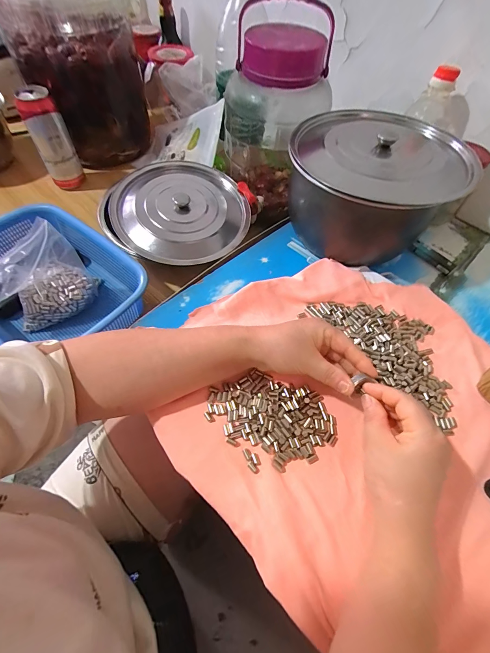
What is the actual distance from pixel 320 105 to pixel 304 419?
1.572ft

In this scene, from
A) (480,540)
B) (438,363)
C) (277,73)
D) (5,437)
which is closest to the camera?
(5,437)

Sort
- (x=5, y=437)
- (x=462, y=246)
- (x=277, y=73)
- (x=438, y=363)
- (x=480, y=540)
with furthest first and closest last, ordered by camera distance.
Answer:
(x=462, y=246), (x=277, y=73), (x=438, y=363), (x=480, y=540), (x=5, y=437)

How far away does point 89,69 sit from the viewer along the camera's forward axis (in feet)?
1.726

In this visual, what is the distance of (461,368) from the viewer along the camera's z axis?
0.376 m

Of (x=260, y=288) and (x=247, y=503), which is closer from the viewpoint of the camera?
(x=247, y=503)

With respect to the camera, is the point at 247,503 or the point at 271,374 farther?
the point at 271,374

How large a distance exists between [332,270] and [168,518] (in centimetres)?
42.9

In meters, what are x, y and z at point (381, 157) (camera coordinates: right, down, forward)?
(0.179, -0.221, 0.393)

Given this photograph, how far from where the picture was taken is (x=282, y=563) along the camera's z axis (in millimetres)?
261

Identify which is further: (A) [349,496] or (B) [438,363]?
(B) [438,363]

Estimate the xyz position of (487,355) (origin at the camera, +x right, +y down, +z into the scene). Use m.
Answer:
(0.312, 0.038, 0.388)

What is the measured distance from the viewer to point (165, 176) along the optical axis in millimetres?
520

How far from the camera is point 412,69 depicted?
479mm

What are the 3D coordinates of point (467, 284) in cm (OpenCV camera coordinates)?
(33.7, -6.3, 45.6)

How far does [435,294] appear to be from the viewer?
443 mm

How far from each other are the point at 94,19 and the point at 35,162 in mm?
391

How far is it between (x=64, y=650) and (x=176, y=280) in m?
0.432

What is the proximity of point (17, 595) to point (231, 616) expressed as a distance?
623 millimetres

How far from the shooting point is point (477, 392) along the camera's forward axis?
35.7 cm

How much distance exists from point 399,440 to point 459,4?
1.890 feet

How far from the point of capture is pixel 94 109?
62.6cm

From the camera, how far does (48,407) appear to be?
257mm
